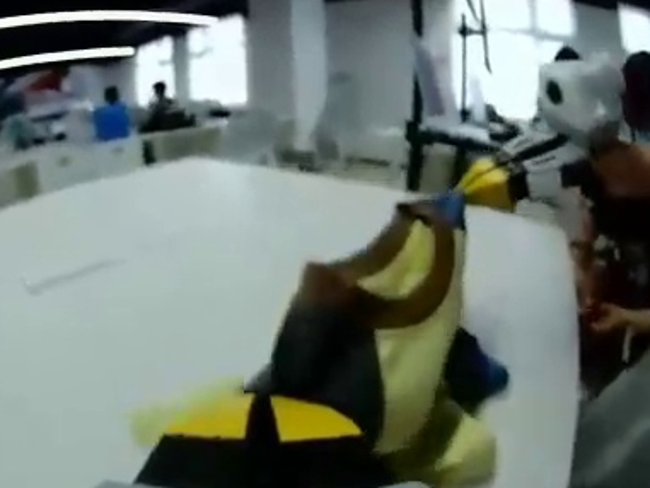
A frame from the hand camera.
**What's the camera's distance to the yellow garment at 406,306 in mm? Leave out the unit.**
174

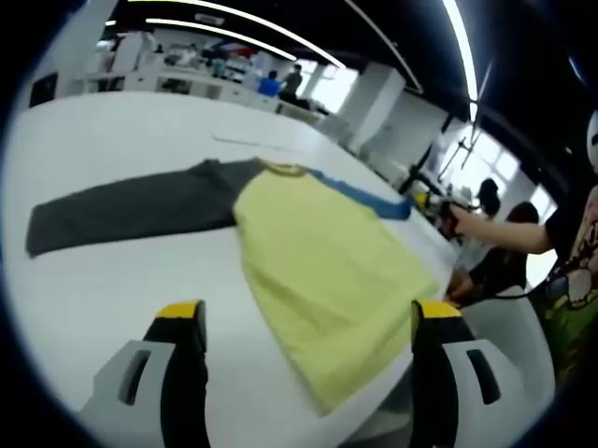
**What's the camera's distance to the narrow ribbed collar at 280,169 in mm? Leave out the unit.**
414

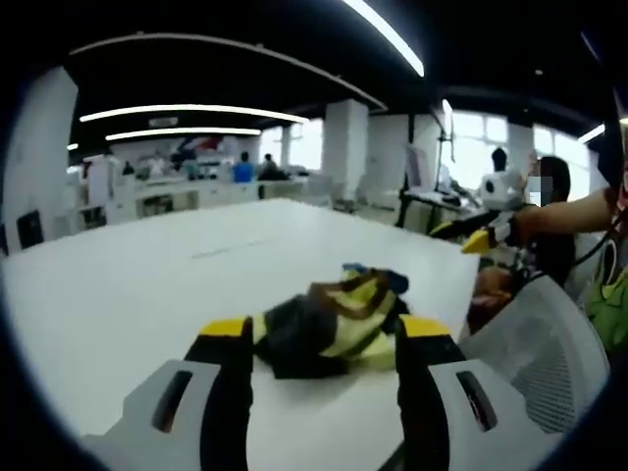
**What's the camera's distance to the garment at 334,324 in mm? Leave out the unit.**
209

